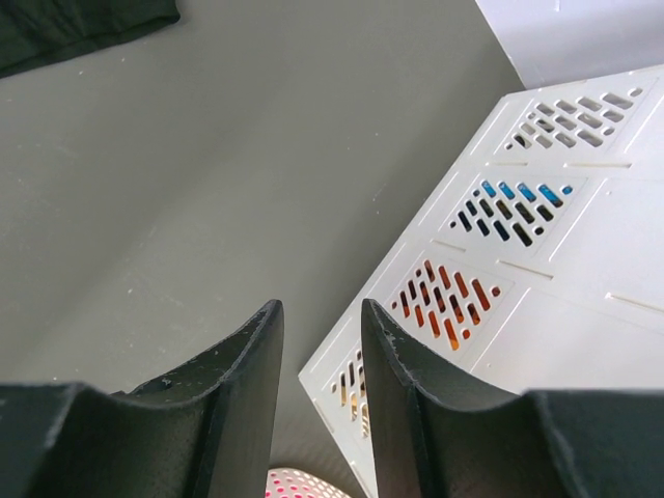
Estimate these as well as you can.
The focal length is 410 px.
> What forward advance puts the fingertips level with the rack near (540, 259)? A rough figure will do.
7cm from the fingertips.
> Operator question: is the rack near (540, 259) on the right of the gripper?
Yep
